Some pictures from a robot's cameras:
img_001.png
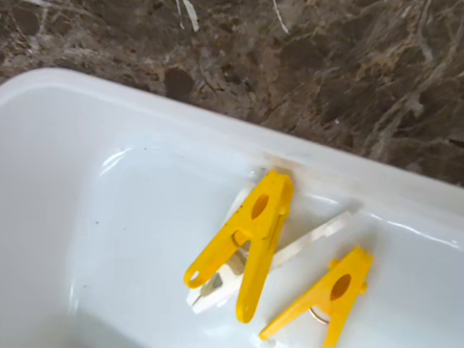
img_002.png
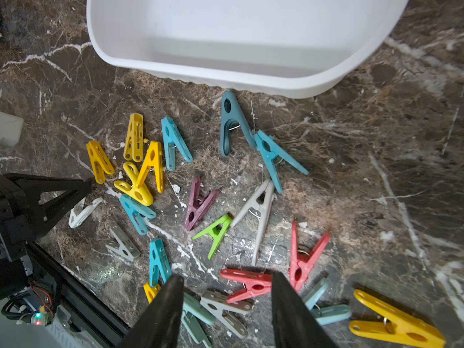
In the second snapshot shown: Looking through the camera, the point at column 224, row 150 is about 7.5 inches away.
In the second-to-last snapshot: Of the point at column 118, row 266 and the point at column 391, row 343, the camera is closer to the point at column 391, row 343.
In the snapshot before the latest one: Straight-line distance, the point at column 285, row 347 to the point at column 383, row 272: 2.1 inches.
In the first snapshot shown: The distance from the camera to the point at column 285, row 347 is 6.6 inches.
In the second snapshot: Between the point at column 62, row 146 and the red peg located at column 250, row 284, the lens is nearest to the red peg located at column 250, row 284.
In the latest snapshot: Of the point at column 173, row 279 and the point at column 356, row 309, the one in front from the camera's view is the point at column 173, row 279.
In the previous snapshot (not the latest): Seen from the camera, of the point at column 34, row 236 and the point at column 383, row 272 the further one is the point at column 34, row 236.
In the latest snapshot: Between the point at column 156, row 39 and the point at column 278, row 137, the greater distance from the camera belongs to the point at column 156, row 39.
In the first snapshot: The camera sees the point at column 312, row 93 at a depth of 6.6 inches.
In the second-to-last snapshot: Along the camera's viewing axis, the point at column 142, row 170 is 7.6 inches out.
